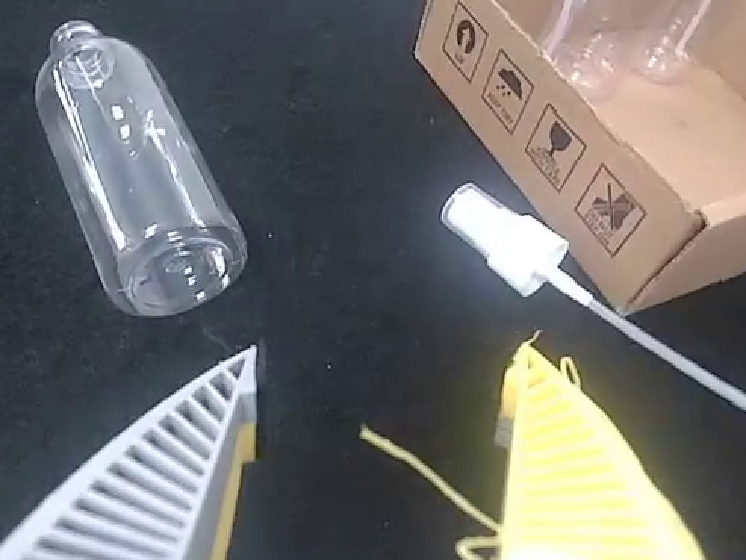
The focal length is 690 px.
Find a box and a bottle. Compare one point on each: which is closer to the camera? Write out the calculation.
Box: pixel (540, 144), depth: about 25.4 cm
Bottle: pixel (141, 176), depth: about 20.3 cm
Comparison: 20.3 < 25.4
Closer to the camera: bottle
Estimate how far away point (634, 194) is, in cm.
21.7
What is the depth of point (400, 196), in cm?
26.3
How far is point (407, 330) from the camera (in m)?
0.226
